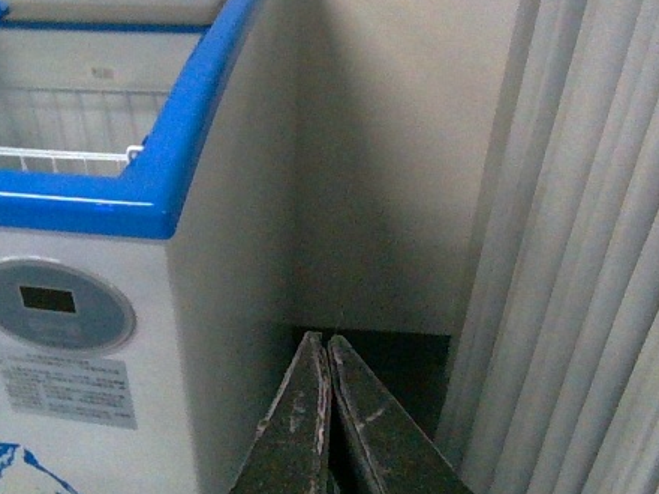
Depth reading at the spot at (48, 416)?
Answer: 0.447 m
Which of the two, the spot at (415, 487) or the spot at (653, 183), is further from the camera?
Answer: The spot at (653, 183)
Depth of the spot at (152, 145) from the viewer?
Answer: 0.369 m
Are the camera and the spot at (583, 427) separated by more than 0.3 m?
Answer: Yes
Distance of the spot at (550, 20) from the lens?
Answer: 0.650 m
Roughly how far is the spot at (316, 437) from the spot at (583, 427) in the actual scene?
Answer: 0.648 m
